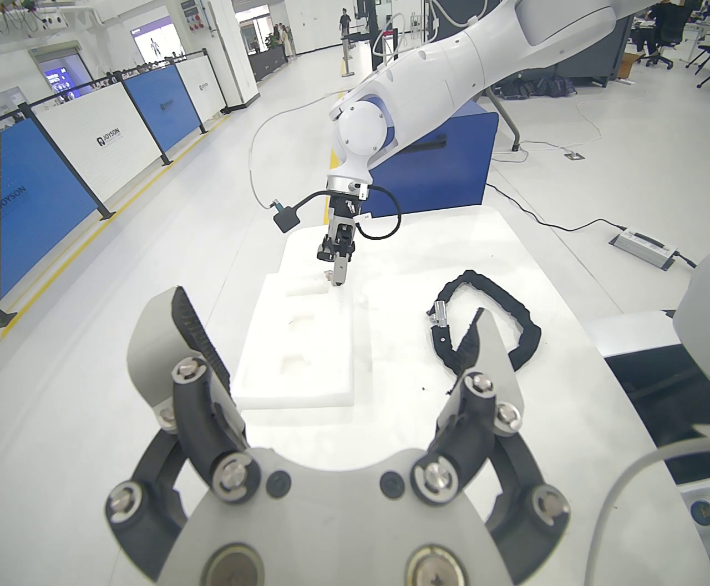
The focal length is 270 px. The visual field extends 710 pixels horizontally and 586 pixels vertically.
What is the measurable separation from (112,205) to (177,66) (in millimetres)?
2799

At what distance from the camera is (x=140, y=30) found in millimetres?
4230

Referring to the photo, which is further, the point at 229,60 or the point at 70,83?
the point at 229,60

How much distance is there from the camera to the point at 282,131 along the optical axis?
3.623 meters

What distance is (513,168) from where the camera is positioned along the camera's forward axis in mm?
2049

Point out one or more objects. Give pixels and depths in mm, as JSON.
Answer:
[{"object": "foam block", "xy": [299, 355], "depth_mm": 470}, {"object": "blue cabinet", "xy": [442, 161], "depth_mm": 722}]

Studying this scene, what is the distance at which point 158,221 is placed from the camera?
2.473 m

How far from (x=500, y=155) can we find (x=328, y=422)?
2.698 meters

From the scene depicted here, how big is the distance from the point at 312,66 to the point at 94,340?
7.484m

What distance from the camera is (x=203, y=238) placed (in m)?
2.085

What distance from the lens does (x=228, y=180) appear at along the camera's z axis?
2.811 metres

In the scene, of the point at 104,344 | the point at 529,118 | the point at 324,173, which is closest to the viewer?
the point at 104,344

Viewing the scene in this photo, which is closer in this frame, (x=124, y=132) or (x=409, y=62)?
(x=409, y=62)

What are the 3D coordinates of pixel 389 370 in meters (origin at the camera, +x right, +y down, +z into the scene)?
(0.085, 0.125, 0.454)

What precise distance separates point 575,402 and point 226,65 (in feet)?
22.790

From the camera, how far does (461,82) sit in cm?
36.3

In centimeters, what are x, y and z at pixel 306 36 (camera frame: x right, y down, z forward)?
(-77.1, -603.3, 578.7)

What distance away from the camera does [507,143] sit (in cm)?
235.6
